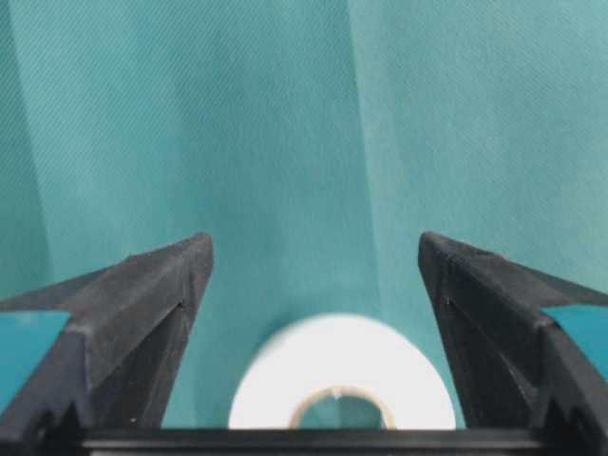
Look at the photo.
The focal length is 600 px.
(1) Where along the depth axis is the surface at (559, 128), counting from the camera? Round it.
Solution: 0.22 m
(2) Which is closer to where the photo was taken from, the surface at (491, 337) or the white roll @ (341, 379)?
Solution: the surface at (491, 337)
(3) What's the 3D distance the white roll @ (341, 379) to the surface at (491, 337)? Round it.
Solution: 0.09 m
